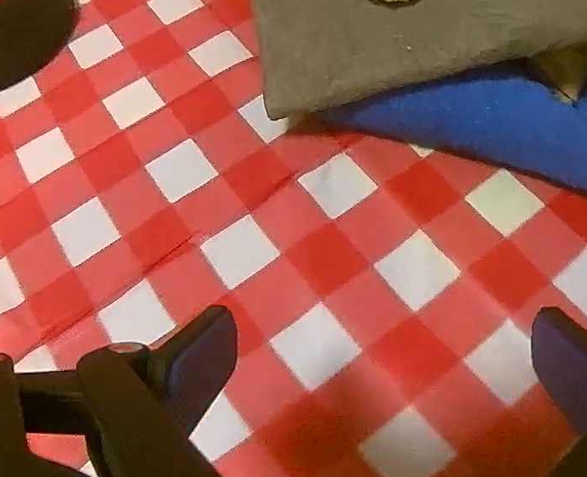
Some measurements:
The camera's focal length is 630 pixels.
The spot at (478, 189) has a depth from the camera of 27.9 centimeters.
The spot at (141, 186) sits 29.5 centimeters from the camera.
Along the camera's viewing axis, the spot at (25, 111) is 32.4 centimeters out.
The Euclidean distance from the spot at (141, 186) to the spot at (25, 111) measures 9.3 centimeters.
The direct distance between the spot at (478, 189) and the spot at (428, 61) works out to 6.4 centimeters.
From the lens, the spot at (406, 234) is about 27.2 centimeters away.
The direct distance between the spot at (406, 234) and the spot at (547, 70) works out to 10.7 centimeters.
